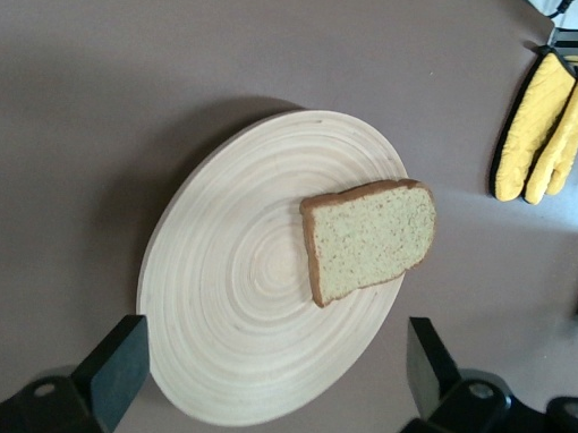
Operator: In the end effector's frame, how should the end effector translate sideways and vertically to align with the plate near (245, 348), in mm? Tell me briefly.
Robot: It's 47 millimetres to the left and 124 millimetres down.
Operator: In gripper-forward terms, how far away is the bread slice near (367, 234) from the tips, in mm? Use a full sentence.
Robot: Measured along the approach axis, the fingertips are short of the bread slice near (367, 234) by 280 millimetres.
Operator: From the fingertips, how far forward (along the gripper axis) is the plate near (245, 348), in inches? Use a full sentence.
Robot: For the fingertips to be even with the plate near (245, 348), the arm must advance 9.7 inches.
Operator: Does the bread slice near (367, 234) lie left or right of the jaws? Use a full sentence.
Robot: With respect to the fingers, the bread slice near (367, 234) is located on the right.
